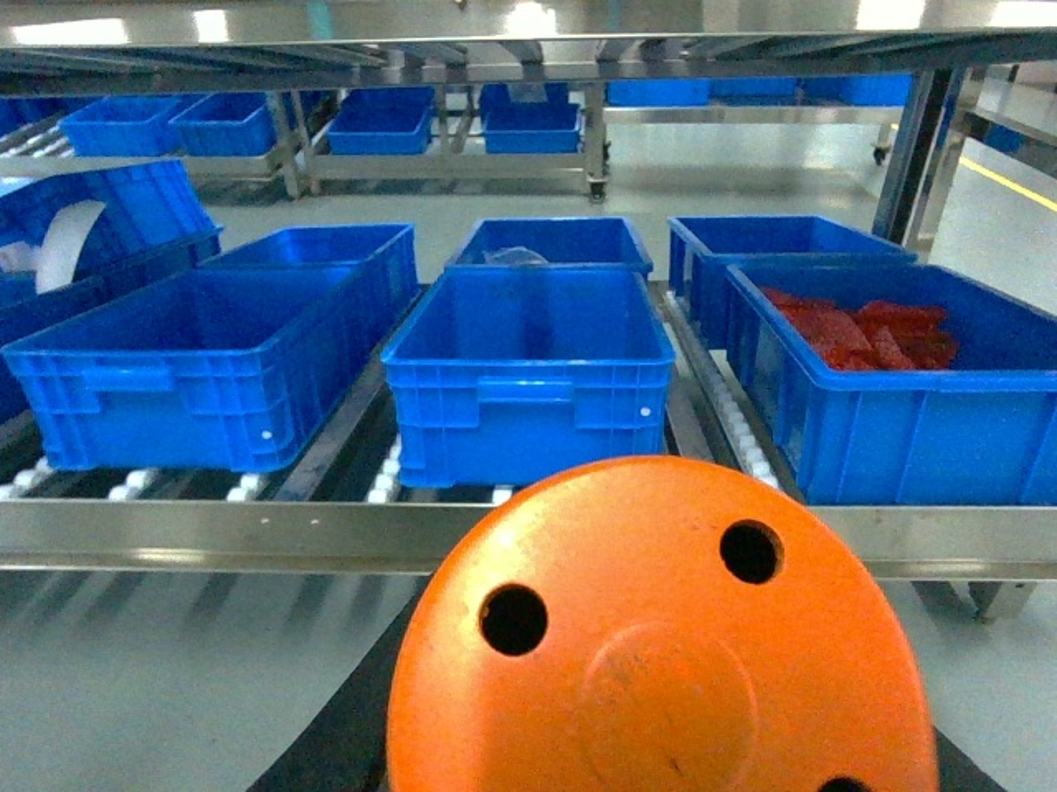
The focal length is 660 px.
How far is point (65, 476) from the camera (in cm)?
86.2
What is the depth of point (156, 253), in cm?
129.9
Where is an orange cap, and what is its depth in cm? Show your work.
Location: (661, 644)
Edges: (410, 623), (899, 623)
Size in the image = 899 - 410 = 489 px
Real size: about 5.7 cm
Distance = focal length * real size / size in the image = 660 * 5.7 / 489 = 7.7 cm
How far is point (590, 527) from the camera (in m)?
0.081
